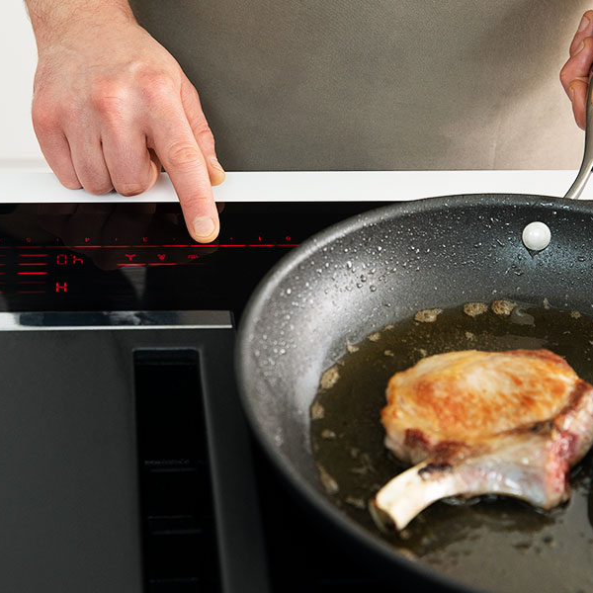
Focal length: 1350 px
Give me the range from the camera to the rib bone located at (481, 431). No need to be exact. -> 0.58 metres.
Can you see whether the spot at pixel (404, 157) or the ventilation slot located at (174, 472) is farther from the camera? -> The spot at pixel (404, 157).
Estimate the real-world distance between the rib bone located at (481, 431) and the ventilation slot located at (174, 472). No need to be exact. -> 0.14 metres.
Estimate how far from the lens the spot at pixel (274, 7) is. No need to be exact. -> 0.89 metres.
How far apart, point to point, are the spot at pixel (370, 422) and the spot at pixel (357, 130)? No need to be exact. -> 0.39 metres.
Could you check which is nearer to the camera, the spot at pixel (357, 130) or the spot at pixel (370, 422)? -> The spot at pixel (370, 422).
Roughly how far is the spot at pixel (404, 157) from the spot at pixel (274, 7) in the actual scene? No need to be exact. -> 0.16 metres.
